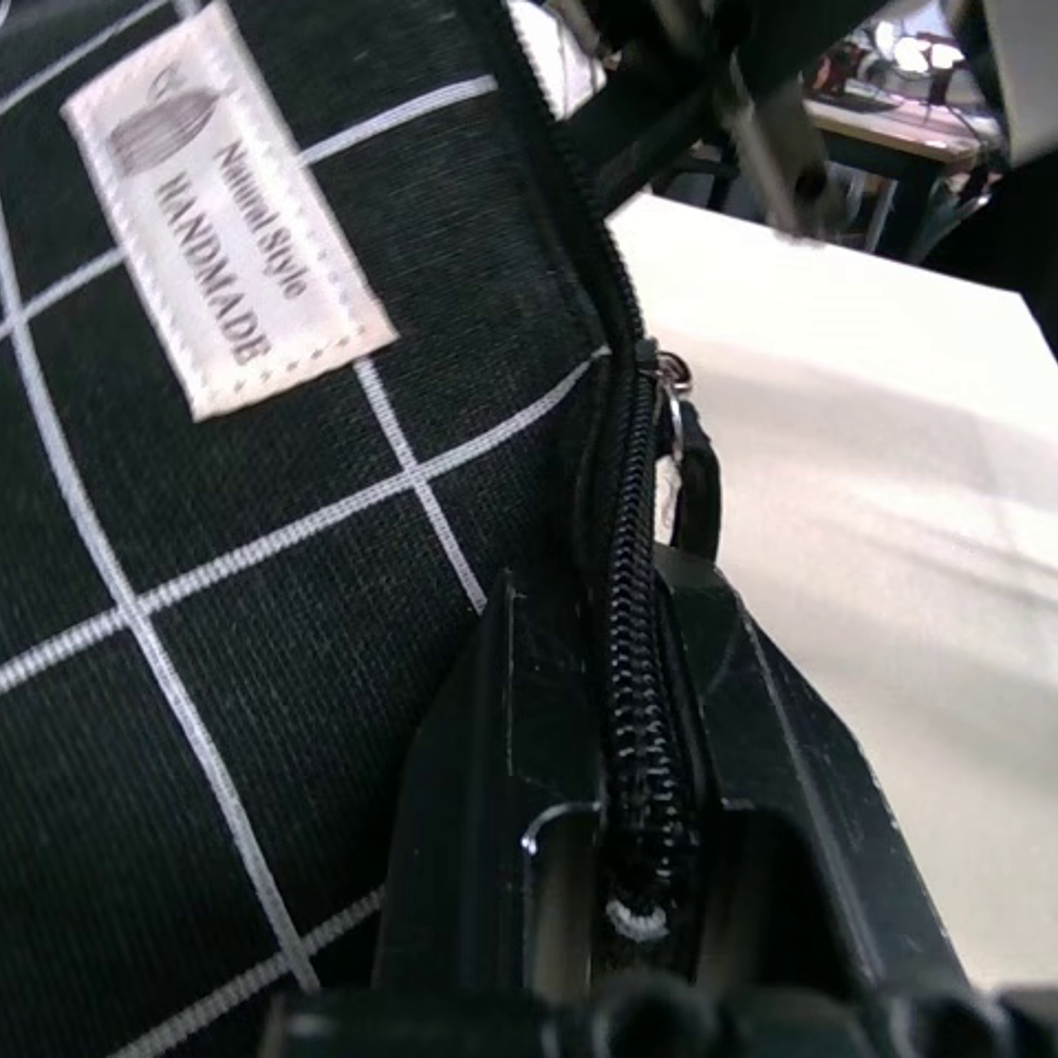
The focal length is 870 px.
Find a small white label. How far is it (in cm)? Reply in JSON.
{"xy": [243, 265], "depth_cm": 10.5}
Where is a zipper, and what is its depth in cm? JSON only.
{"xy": [653, 832], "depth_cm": 6.2}
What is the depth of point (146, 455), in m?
0.099
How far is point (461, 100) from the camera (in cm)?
11.0
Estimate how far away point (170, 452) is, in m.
0.099
